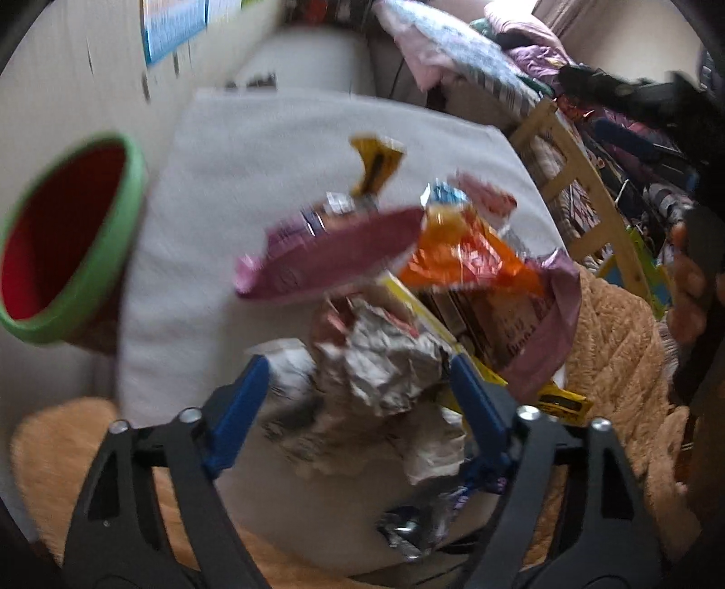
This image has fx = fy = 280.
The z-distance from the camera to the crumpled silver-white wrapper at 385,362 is 129 millimeters.
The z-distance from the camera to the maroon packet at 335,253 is 188 millimeters.
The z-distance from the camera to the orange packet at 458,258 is 174 millimeters.
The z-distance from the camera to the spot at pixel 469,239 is 183 millimeters.
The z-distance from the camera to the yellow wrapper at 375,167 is 219 millimeters.
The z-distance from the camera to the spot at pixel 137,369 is 148 millimeters.
